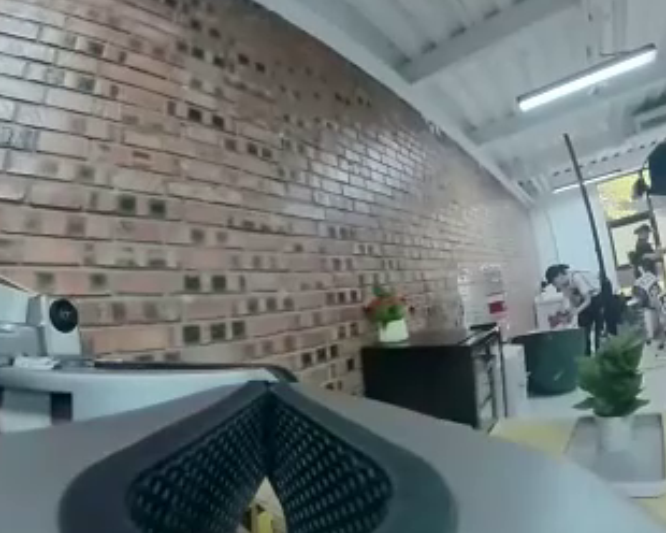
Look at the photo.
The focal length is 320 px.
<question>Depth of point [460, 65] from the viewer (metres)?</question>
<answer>2.10</answer>
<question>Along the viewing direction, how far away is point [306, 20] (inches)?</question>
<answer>53</answer>
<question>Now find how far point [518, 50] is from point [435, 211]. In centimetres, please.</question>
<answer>166</answer>
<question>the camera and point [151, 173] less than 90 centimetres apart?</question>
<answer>yes</answer>
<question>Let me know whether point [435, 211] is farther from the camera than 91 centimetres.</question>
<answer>yes</answer>
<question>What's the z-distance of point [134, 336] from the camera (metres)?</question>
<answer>0.62</answer>
